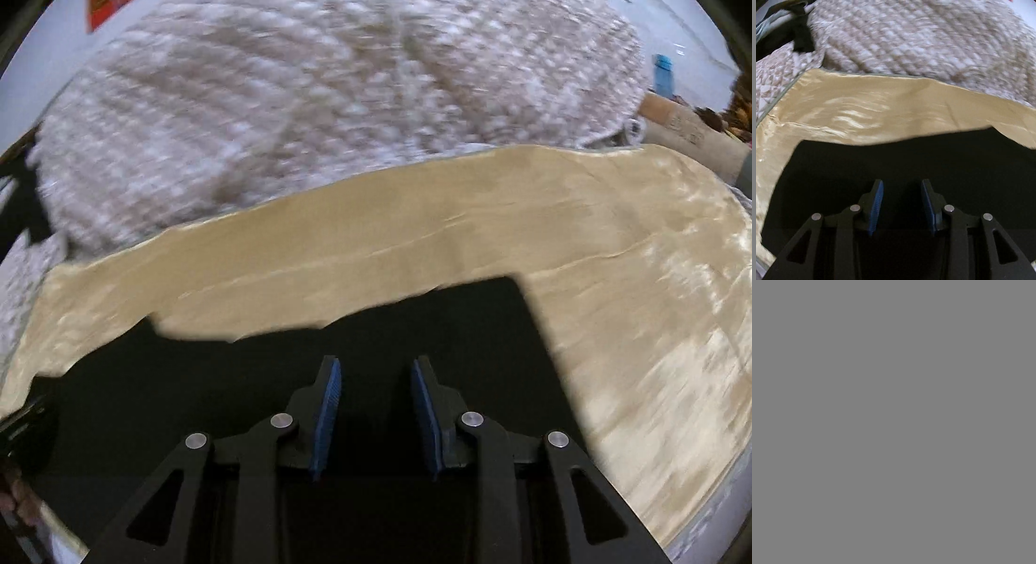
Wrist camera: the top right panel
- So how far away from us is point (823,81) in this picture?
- 0.300 m
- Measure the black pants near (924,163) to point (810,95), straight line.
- 0.294 m
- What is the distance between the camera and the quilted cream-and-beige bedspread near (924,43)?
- 0.326 m
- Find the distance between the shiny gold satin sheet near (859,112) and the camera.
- 0.233 m
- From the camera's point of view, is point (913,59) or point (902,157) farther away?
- Point (913,59)
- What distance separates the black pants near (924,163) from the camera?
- 0.146 m
